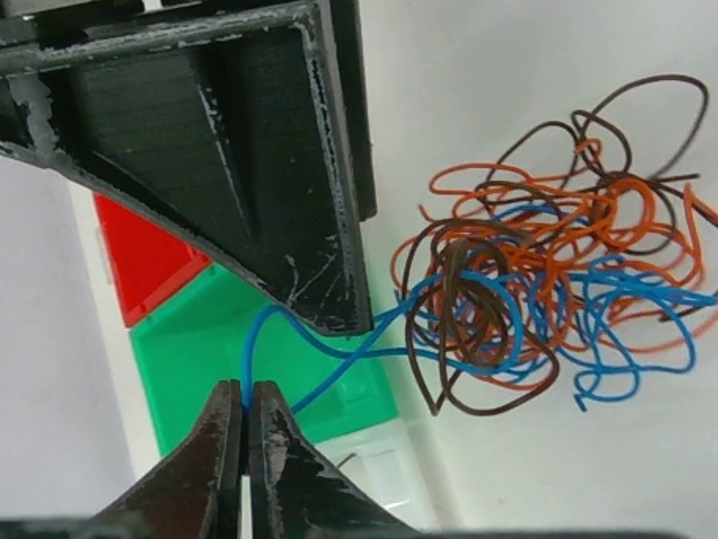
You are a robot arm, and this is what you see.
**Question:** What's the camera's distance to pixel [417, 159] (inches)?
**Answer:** ~15.7 in

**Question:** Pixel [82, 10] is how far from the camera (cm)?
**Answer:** ~14.0 cm

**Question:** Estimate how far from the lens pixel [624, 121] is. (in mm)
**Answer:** ~322 mm

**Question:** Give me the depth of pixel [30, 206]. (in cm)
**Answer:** ~70.6 cm

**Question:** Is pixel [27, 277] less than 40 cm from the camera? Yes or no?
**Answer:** no

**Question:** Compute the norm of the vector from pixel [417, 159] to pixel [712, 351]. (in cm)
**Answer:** ~17.7 cm

